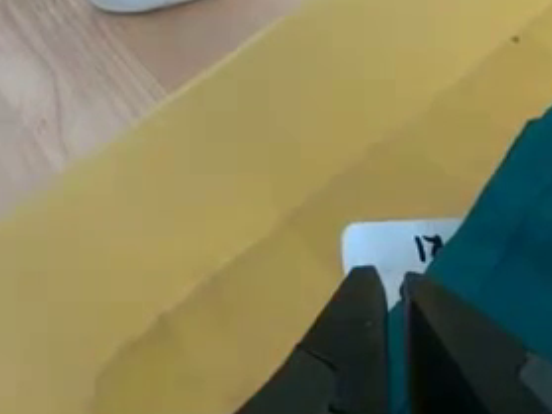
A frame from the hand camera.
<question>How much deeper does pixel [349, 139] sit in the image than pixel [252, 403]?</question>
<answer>0.130 m</answer>
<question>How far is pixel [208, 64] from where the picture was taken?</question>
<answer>0.236 m</answer>
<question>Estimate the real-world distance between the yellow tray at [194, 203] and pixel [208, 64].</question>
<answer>0.082 m</answer>
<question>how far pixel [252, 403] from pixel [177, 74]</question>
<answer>0.189 m</answer>
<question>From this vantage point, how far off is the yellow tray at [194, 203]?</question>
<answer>0.173 m</answer>
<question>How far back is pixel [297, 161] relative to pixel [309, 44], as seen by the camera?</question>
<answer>0.027 m</answer>
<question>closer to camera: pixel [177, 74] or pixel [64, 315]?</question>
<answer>Pixel [64, 315]</answer>
